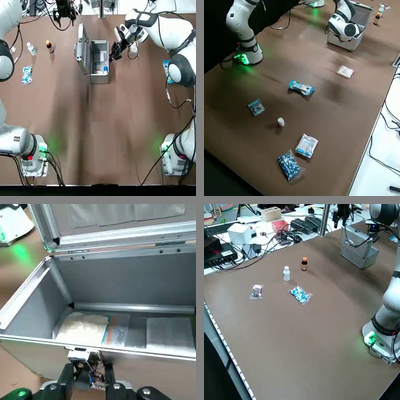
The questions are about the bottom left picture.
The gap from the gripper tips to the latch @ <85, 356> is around 2.5 cm.
